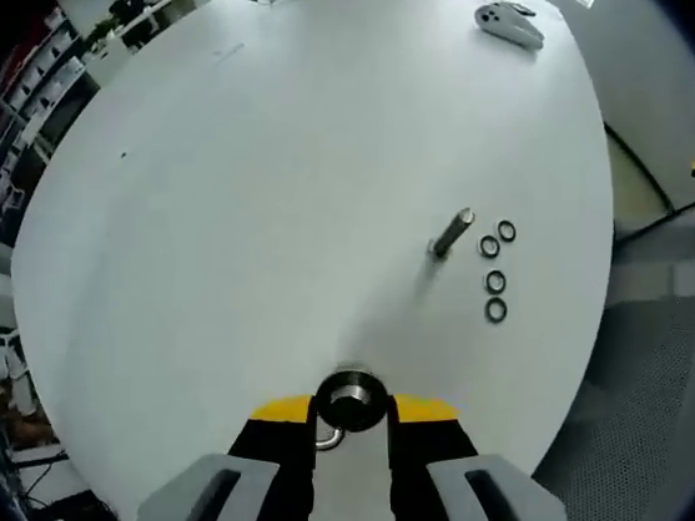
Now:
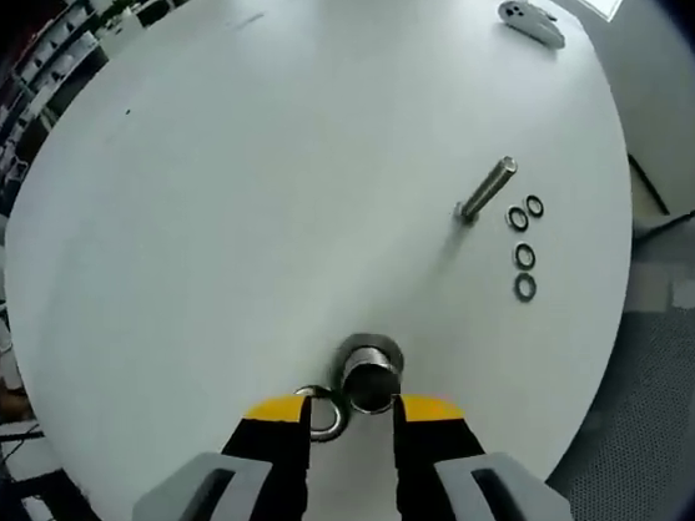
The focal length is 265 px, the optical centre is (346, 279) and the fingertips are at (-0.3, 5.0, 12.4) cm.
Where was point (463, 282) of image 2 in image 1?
[437, 312]
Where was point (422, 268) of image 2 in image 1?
[399, 303]
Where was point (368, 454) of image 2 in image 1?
[365, 459]
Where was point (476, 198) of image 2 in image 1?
[443, 241]
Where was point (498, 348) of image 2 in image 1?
[472, 367]
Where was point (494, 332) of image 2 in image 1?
[468, 353]
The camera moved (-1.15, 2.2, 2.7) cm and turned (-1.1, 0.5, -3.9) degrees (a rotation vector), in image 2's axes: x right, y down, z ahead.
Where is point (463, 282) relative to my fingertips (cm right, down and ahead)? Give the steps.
Same point in image 1: (437, 312)
Lens distortion: too large to triangulate
Estimated depth ~ 15.0 cm
Right of the camera ~ 7.1 cm
Down from the camera ~ 0.2 cm
From the fingertips = (right, down, depth) - fingertips = (7.1, 0.2, 15.0) - (-0.3, 5.0, 12.4) = (7.4, -4.8, 2.6) cm
Would closing now pinch that exact spot? no
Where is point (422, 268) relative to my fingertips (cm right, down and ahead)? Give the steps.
Same point in image 1: (399, 303)
Lens distortion: small
With the camera's turn undone = (399, 303) rotated by (1.1, -0.5, 3.9) degrees = (395, 301)
Disparity in y = 301 - 268 = 33 px
Pixels from centre = 301 - 279 = 22 px
Depth = (focal length * move down - pixels from centre * move ahead) / disparity = (265 * 2.2 - 22 * 2.7) / 33 = (583 - 59.4) / 33 = 523.6 / 33 = 15.9 cm
Right of the camera = (x - centre x) * depth / focal length = (422 - 346) * 15.9 / 265 = 4.6 cm
Down from the camera = (y - centre y) * depth / focal length = (268 - 279) * 15.9 / 265 = -0.7 cm
From the fingertips = (right, down, depth) - fingertips = (4.6, -0.7, 15.9) - (-0.3, 5.0, 12.4) = (4.9, -5.7, 3.5) cm
Would closing now pinch that exact spot? no
